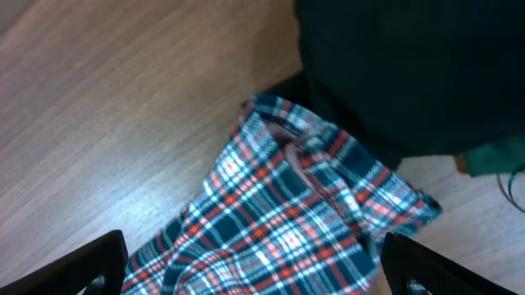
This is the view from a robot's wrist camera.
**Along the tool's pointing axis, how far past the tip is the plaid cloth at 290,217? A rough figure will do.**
Roughly 8 centimeters

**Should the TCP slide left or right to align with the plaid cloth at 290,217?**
Right

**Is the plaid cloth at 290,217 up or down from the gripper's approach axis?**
Down

